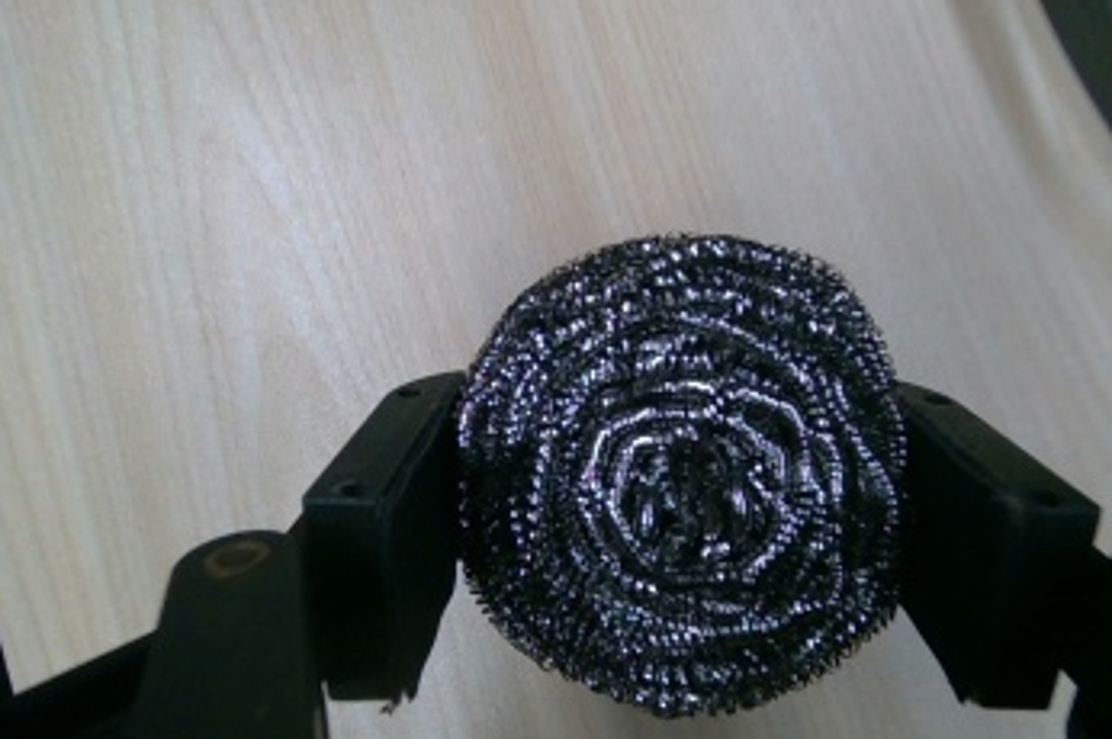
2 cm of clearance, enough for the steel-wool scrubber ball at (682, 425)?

no

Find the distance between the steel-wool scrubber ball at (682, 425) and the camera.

It's 2.6 in away.

